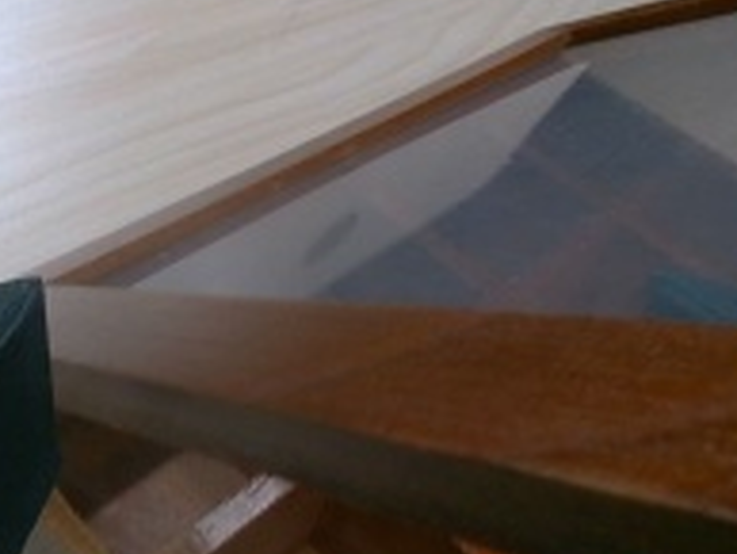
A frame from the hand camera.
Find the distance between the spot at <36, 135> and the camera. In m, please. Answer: It's roughly 0.301 m from the lens.
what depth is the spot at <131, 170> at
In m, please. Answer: About 0.302 m from the camera.
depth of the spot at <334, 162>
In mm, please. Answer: Looks like 250 mm.
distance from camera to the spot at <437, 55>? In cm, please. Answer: Depth: 41.8 cm.
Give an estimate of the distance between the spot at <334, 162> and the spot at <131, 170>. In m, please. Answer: Looks like 0.094 m.
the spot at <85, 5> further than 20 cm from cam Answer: Yes
